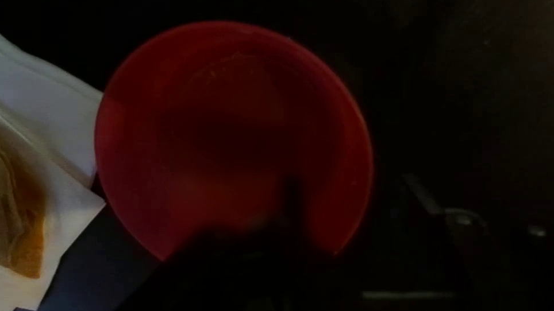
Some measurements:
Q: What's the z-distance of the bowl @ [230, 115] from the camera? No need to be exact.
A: Seen from the camera, the bowl @ [230, 115] lies at a depth of 0.21 metres.
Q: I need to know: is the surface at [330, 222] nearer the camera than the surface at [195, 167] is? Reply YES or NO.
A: YES
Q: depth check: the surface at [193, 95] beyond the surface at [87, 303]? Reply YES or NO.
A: NO
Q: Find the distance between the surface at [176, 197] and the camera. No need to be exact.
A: The distance from the camera to the surface at [176, 197] is 0.22 metres.
